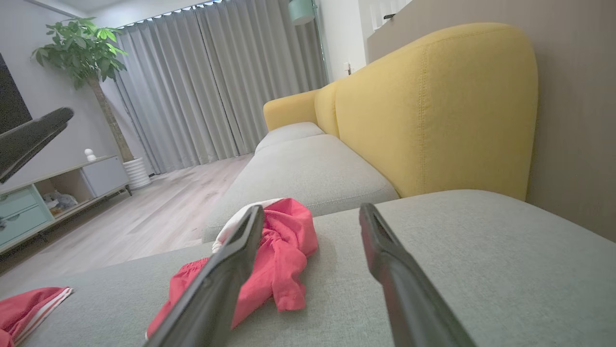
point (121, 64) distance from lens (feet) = 9
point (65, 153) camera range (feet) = 8
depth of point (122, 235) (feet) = 5
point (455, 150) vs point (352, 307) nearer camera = point (352, 307)
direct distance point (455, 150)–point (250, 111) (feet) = 11
